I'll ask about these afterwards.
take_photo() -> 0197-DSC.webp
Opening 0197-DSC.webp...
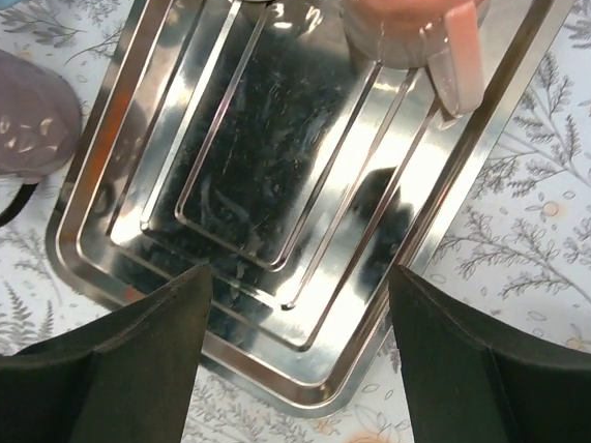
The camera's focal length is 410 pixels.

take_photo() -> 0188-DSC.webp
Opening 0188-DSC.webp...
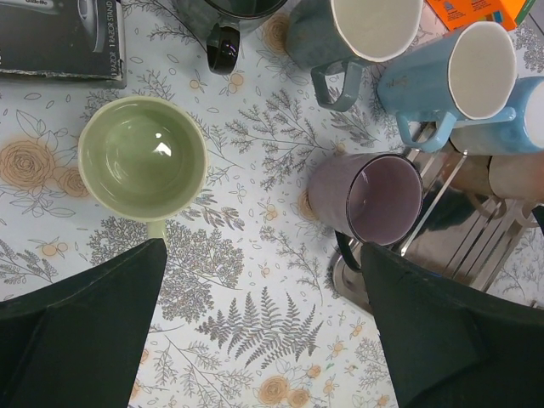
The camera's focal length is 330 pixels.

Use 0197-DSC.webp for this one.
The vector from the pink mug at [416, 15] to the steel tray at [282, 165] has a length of five inches.
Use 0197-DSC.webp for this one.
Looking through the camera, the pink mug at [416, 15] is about seven inches away.
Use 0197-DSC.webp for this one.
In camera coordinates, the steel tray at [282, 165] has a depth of eleven inches.
